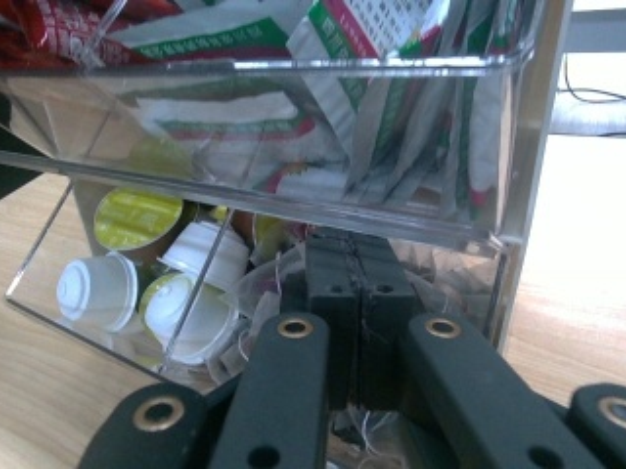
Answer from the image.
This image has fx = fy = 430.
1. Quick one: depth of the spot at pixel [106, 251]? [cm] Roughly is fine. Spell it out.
twenty-seven centimetres
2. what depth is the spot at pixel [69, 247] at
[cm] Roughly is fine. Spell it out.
twenty-seven centimetres
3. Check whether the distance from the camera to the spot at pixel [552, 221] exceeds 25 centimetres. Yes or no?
yes
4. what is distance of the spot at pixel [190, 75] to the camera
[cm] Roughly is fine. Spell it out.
twelve centimetres
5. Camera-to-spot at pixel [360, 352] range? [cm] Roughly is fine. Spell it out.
eight centimetres
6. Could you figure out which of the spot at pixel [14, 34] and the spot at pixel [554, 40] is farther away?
the spot at pixel [14, 34]
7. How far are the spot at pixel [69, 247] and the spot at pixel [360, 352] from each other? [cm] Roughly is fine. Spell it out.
twenty-five centimetres
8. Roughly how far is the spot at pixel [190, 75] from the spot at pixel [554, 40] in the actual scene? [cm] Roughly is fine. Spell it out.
ten centimetres
